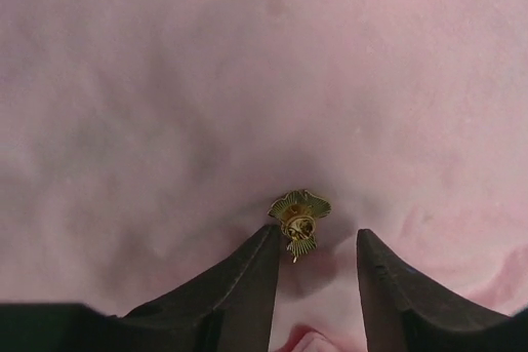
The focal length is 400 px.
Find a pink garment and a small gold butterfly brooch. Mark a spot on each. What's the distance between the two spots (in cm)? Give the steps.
Pink garment: at (456, 86), depth ≈ 13.4 cm
Small gold butterfly brooch: at (297, 209), depth ≈ 14.2 cm
Offset in the image plane ≈ 6.8 cm
Depth offset = 14.2 − 13.4 = 0.8 cm
Total distance = √(offset in the image plane² + depth offset²) = √(6.8² + 0.8²) = 6.8 cm
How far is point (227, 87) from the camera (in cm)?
11.6
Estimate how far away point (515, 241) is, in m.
0.18
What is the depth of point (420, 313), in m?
0.07
